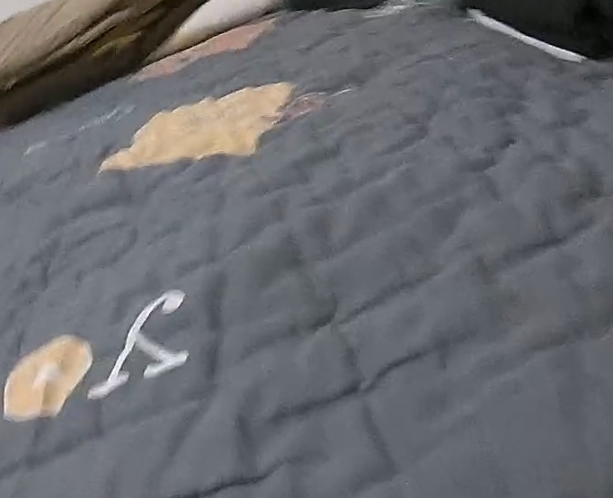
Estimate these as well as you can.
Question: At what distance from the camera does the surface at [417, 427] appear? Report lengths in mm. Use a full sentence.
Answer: Seen from the camera, the surface at [417, 427] lies at a depth of 237 mm.

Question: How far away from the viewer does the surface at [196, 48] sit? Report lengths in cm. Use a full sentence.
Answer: In camera coordinates, the surface at [196, 48] has a depth of 120.5 cm.

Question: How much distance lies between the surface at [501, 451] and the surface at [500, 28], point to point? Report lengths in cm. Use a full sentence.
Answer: The 3D distance between the surface at [501, 451] and the surface at [500, 28] comes to 60.4 cm.

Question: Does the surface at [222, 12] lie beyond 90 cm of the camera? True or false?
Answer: true

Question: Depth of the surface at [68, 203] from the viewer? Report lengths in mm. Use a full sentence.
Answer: Seen from the camera, the surface at [68, 203] lies at a depth of 632 mm.

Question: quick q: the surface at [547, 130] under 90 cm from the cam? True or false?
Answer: true

